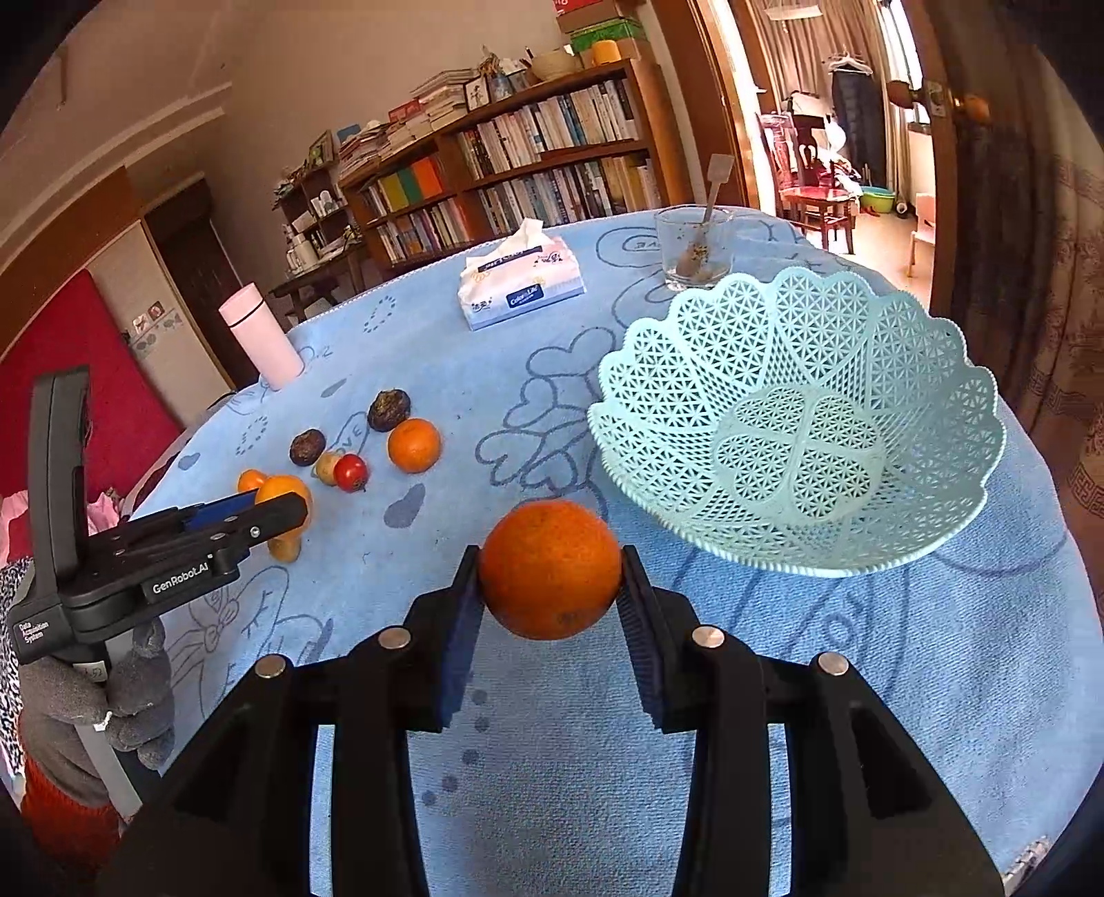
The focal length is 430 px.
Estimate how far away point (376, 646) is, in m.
0.071
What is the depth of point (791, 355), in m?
0.239
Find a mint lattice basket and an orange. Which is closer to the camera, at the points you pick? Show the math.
Mint lattice basket: pixel (799, 421), depth ≈ 21.5 cm
Orange: pixel (550, 562), depth ≈ 9.9 cm
Compare the depths: 9.9 < 21.5
Closer: orange
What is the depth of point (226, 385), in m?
2.926
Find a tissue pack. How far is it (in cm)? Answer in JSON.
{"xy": [530, 272], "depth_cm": 40.2}
